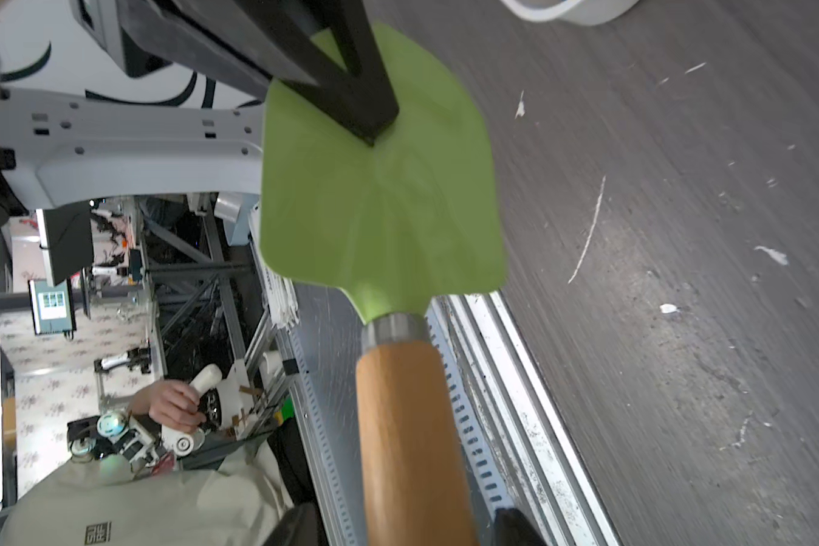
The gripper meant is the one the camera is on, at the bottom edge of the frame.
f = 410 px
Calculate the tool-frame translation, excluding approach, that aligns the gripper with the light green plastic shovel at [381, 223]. Move the gripper 10 millimeters left and 52 millimeters up.
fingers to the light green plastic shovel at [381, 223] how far I'd put it at 74 millimeters.
